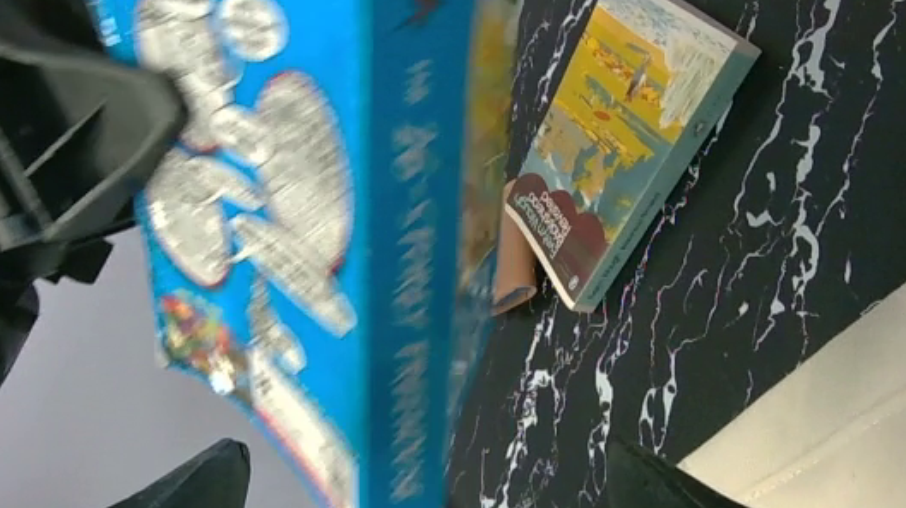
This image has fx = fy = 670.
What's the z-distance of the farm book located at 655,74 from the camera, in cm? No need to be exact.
40 centimetres
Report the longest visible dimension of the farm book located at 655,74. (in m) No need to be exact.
0.19 metres
